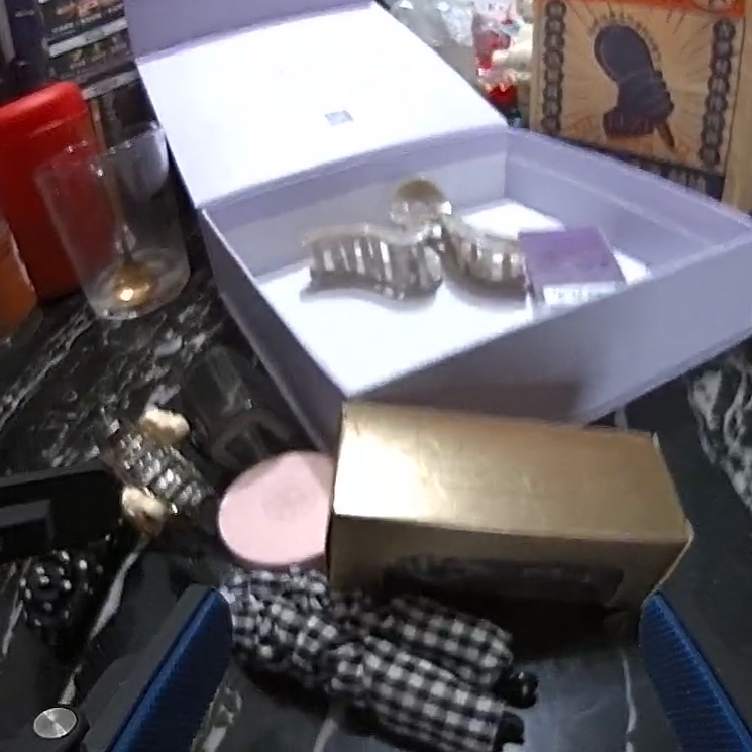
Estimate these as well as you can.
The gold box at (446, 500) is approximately 5.4cm in width.
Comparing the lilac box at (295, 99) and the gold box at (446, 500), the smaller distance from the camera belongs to the gold box.
